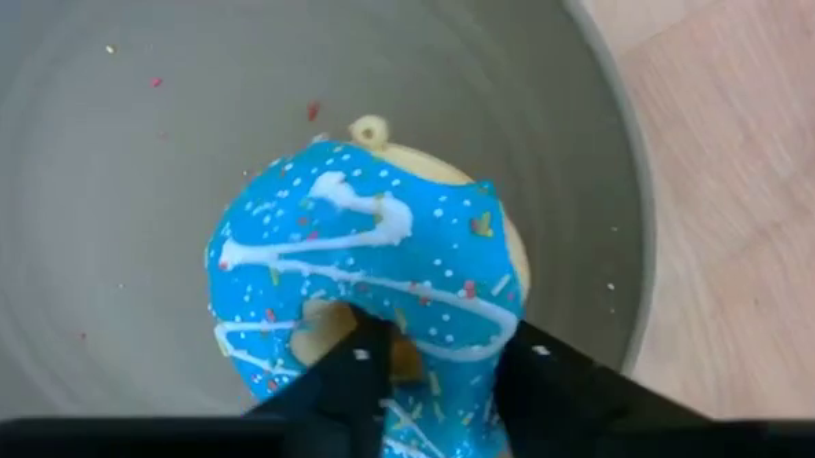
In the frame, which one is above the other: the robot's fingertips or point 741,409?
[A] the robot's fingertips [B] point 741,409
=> [A] the robot's fingertips
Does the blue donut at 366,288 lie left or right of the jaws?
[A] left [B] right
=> [A] left
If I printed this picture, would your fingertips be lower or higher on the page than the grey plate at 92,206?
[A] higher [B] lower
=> [B] lower
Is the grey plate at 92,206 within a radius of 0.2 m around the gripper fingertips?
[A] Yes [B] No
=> [A] Yes
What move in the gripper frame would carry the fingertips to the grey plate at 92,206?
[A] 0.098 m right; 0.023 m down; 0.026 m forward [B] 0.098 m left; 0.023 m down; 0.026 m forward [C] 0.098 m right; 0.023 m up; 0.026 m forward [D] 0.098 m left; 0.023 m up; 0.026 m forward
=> [D] 0.098 m left; 0.023 m up; 0.026 m forward
